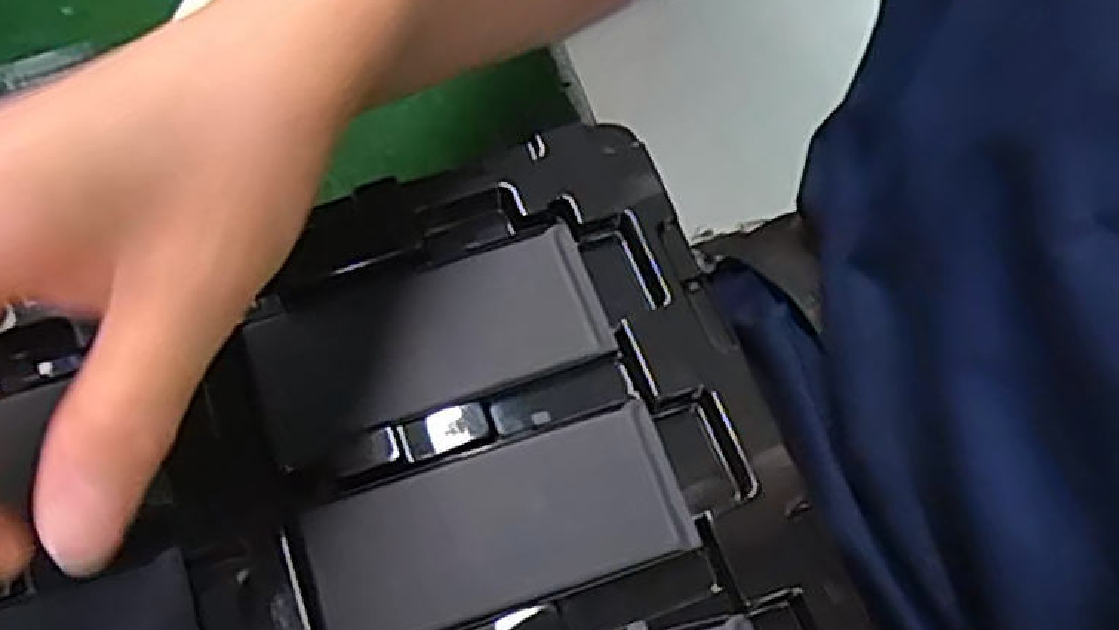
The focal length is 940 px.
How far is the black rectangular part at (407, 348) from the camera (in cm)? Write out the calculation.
Edges: (261, 402), (590, 280)
True size ≈ 10.0 cm
Apparent size = √((590 - 261)² + (402 - 280)²) = 351 px
Distance = focal length × true size / apparent size = 940 × 10.0 / 351 = 26.8 cm
